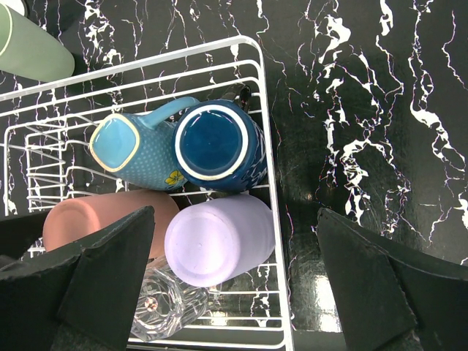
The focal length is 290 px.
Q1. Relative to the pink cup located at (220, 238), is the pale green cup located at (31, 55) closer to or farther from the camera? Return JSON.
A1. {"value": "farther"}

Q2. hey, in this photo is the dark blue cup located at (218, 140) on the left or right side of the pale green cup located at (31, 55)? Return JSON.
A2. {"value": "right"}

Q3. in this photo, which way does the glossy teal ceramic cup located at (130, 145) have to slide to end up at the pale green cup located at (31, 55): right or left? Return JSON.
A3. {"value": "left"}

